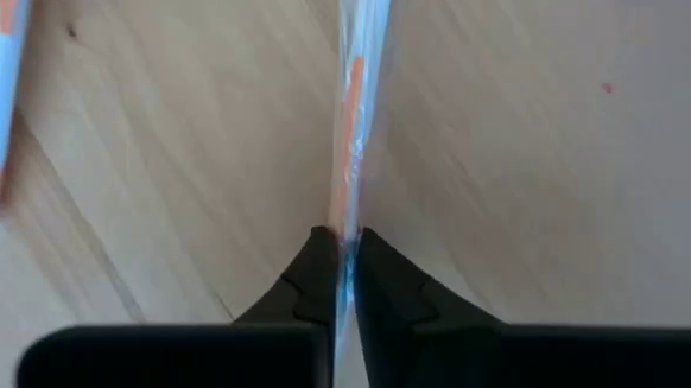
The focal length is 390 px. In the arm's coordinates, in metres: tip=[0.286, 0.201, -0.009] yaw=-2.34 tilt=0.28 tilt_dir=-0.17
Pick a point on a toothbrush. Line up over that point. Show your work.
Toothbrush: pixel (4, 23)
Where the gripper would land: (346, 244)
Error right in the image ≈ -0.097 m
Error up in the image ≈ 0.063 m
Image right, in the arm's axes = (cos(yaw), sin(yaw)) = (cos(-2.34), sin(-2.34)) = (-0.696, -0.718)
Image up, in the arm's axes = (-sin(yaw), cos(yaw)) = (0.718, -0.696)
Move = error right * image right + error up * image up = -0.097 * (-0.696, -0.718) + 0.063 * (0.718, -0.696) = (0.113, 0.026) m
New position = tip + move = (0.286, 0.201) + (0.113, 0.026) = (0.399, 0.227) m
Length of the move = sqrt(0.113^2 + 0.026^2) = 0.116 m
Lined up already (within 0.02 m)? 0.116 >= 0.02, so no
